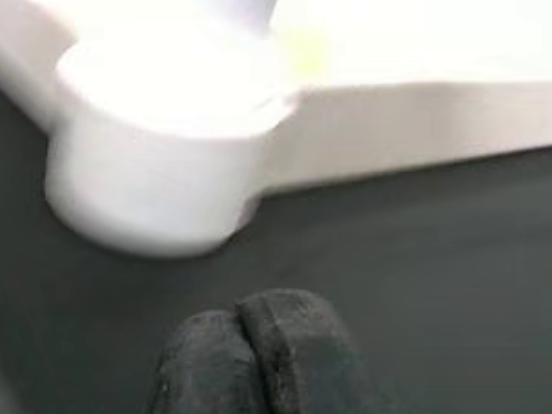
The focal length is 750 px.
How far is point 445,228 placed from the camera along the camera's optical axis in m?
0.251

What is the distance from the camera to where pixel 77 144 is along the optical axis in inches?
6.78

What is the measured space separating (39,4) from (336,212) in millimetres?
105

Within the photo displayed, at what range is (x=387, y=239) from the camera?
0.231 meters

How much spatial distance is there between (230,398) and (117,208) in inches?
4.46

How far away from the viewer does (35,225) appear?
0.177 metres

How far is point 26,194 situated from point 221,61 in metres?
0.061

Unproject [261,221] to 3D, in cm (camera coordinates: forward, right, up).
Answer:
(21.2, -0.4, -0.4)

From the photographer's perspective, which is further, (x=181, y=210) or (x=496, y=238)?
(x=496, y=238)

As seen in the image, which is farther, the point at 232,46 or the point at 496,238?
the point at 496,238

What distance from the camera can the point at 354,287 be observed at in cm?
20.4

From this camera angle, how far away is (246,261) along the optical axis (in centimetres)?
19.5

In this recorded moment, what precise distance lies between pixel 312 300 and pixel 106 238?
0.318 feet

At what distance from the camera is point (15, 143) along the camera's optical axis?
0.669 ft

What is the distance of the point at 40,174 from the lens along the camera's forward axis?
19.5 cm

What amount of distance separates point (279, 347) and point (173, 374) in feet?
0.037

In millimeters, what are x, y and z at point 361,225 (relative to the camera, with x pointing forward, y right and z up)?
(232, 26, -6)

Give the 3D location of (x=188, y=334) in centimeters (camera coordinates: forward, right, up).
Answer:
(8.3, -1.0, -1.4)

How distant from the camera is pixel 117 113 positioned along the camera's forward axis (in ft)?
0.540

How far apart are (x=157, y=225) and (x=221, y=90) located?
3.5 centimetres
